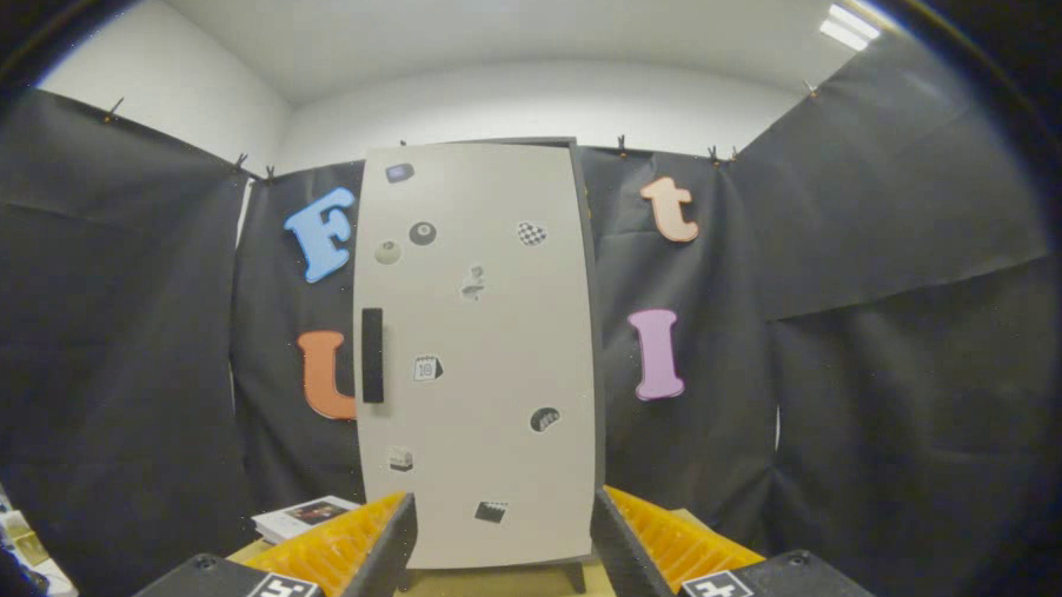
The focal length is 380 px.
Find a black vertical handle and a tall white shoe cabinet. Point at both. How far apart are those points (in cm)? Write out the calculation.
Black vertical handle: at (372, 356), depth ≈ 43.1 cm
Tall white shoe cabinet: at (482, 353), depth ≈ 43.8 cm
Gap in the image plane ≈ 12.9 cm
Depth gap = 43.8 − 43.1 = 0.7 cm
Total distance = √(gap in the image plane² + depth gap²) = √(12.9² + 0.7²) = 12.9 cm
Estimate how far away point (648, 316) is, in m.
0.86
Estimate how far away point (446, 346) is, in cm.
43.7
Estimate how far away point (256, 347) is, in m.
0.89
